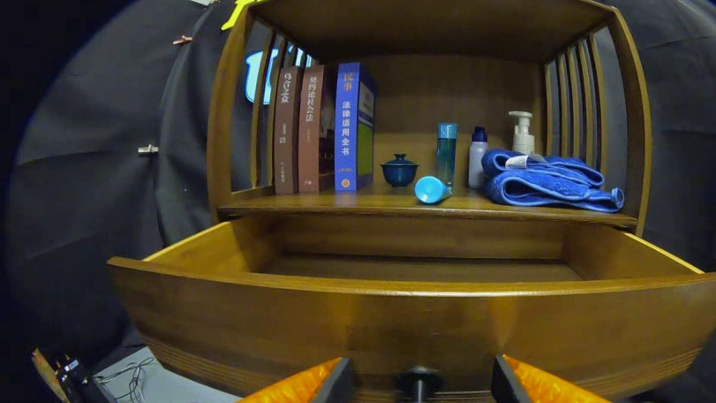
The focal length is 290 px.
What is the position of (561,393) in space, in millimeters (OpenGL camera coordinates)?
(75, -83, -66)

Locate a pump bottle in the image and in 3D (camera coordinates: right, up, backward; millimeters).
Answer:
(522,133), at (296, 162, -472)

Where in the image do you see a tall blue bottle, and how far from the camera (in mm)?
(446, 153), 510 mm

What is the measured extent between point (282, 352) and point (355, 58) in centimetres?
69.4

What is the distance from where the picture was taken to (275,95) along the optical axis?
1.551 feet

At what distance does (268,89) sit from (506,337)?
1.783 feet

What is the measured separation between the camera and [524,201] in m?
0.298

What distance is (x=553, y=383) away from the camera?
0.075 m

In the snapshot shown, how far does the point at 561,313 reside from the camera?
0.110m

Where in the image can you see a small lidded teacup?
(400, 171)

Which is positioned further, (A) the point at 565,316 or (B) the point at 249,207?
(B) the point at 249,207

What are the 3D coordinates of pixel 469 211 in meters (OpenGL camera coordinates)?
(0.111, -0.010, -0.277)

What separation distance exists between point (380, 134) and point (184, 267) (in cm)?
50.8

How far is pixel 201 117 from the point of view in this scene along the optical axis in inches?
41.43

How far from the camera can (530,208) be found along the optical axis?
0.933ft

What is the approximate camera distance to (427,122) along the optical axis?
23.89 inches

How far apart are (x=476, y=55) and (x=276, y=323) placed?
69.3cm

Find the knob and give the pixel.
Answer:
[418,402]

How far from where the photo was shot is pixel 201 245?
0.940 feet

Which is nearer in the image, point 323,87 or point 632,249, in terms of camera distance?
point 632,249

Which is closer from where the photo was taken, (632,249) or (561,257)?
(632,249)
